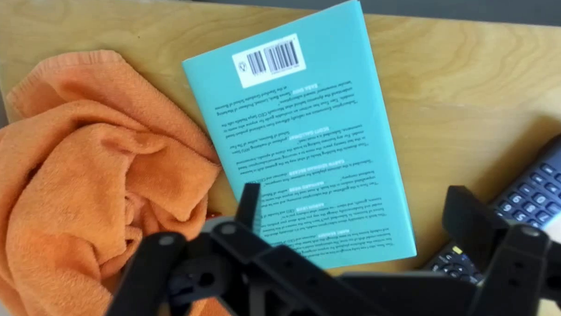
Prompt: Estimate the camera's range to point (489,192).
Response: about 31.6 cm

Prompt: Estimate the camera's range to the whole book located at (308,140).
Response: about 30.2 cm

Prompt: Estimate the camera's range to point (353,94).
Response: about 28.0 cm

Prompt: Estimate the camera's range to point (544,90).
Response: about 27.5 cm

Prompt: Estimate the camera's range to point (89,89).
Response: about 34.5 cm

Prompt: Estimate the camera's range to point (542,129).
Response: about 28.7 cm

